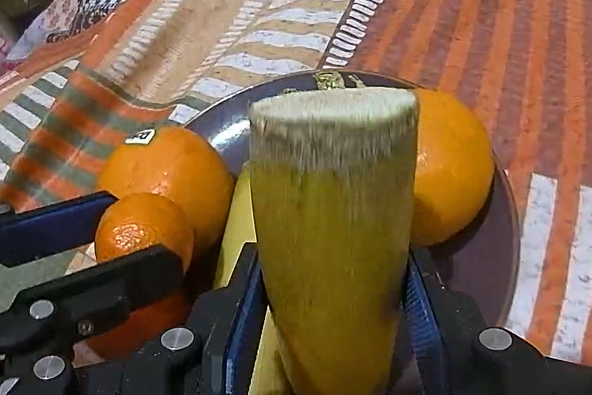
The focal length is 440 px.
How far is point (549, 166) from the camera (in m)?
0.185
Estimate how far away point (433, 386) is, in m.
0.076
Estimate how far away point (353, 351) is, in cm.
10.5
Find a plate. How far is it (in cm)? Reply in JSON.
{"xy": [478, 262], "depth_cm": 16.0}
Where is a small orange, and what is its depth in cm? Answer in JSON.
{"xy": [454, 148], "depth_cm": 15.1}
